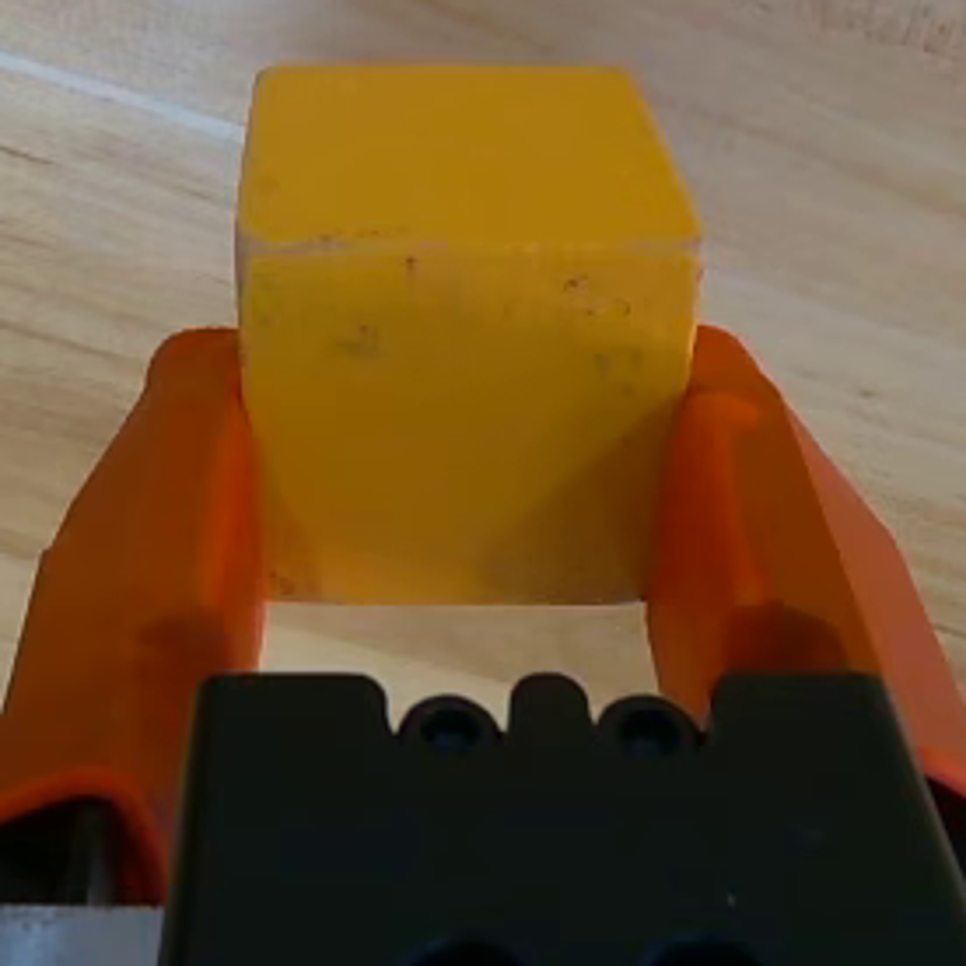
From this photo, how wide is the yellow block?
4.1cm

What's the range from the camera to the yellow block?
12.1cm

